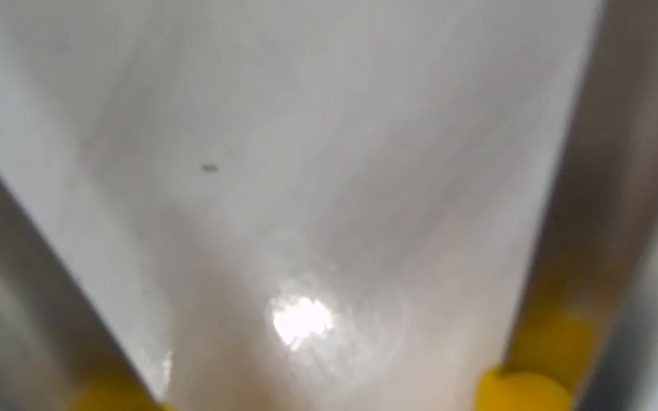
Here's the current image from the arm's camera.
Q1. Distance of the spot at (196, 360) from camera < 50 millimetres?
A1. No.

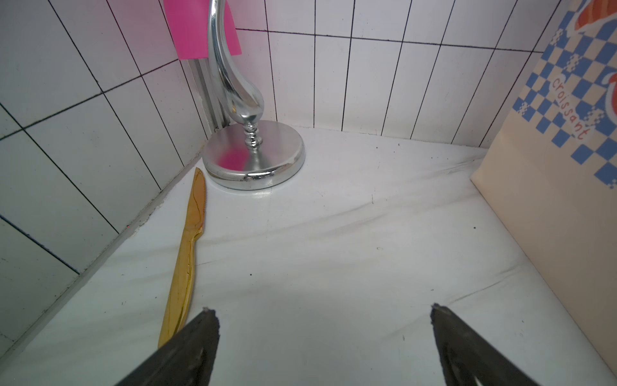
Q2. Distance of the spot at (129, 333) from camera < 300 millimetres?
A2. Yes.

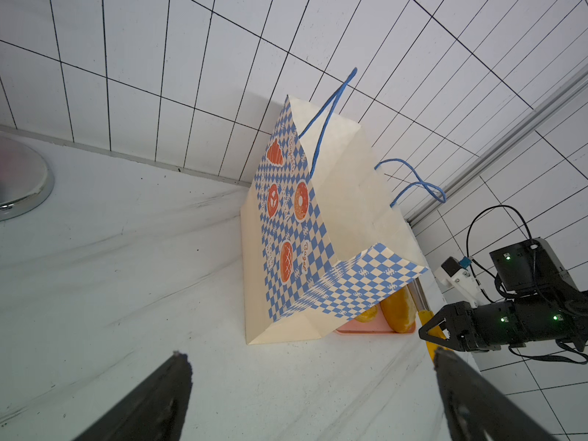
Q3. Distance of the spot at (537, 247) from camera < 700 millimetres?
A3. Yes.

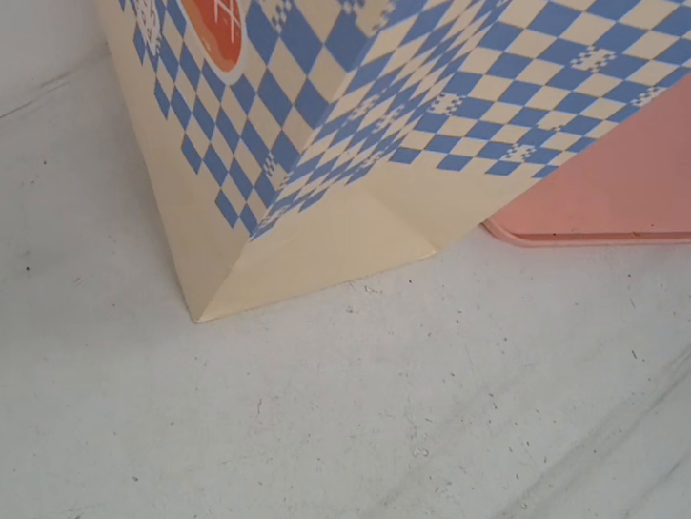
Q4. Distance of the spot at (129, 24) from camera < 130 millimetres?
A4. No.

